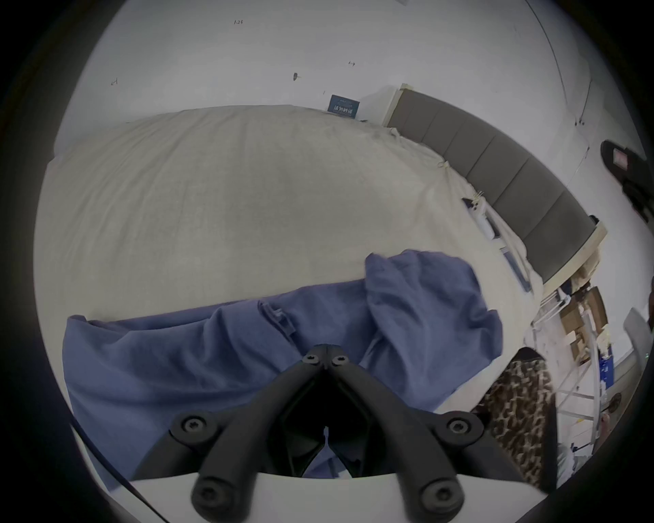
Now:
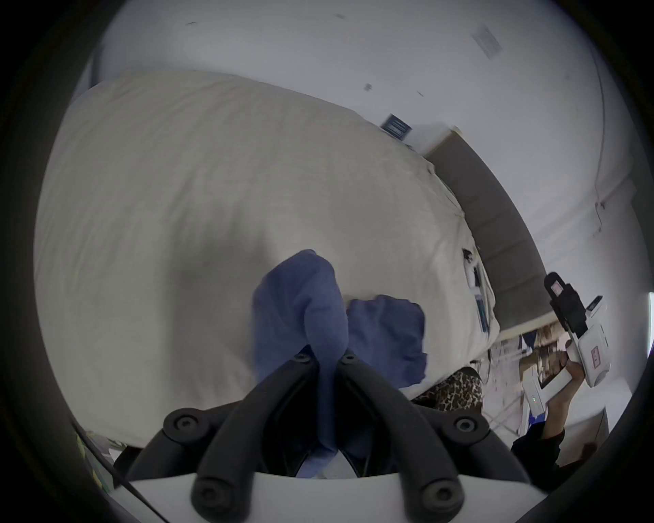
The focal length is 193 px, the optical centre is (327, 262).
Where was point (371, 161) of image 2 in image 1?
[306, 132]
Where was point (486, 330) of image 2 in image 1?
[528, 288]
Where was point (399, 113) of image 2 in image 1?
[341, 92]
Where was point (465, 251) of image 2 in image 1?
[466, 200]
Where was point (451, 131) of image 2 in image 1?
[402, 90]
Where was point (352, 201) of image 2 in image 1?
[269, 165]
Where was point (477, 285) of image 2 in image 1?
[497, 236]
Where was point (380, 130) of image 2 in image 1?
[327, 113]
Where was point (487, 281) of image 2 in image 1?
[507, 227]
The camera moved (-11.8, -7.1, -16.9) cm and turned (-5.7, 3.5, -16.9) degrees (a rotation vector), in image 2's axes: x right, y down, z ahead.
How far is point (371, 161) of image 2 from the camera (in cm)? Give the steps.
Same point in image 1: (306, 132)
Lens distortion: too large to triangulate
Estimated depth ≈ 58.8 cm
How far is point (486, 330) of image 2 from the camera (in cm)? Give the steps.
Same point in image 1: (528, 288)
Lens distortion: too large to triangulate
Estimated depth ≈ 55.2 cm
